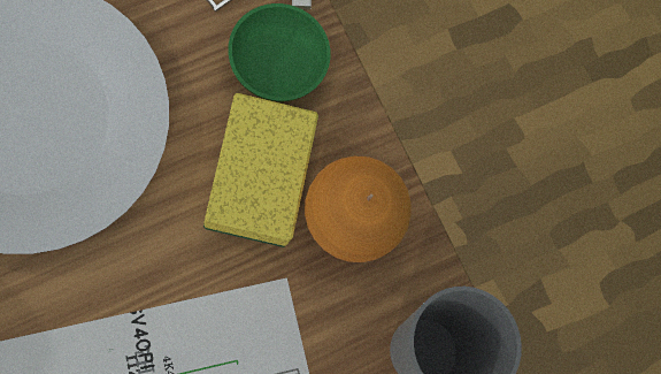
**Taking depth into account, what's the distance between the bowl at pixel 278,52 and the sponge at pixel 261,170? I need it in meters. Answer in JSON.**
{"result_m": 0.112}

**For this image, determine the depth of the sponge at pixel 261,170. I need it in meters. Answer in JSON.**
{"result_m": 0.675}

**I wonder if the plate at pixel 22,116 is further away from the camera than the spot at pixel 576,357. Answer in JSON.**
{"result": false}

**Which lies at the greater depth: the bowl at pixel 278,52 or the spot at pixel 439,119? Answer in JSON.**
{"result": "spot at pixel 439,119"}

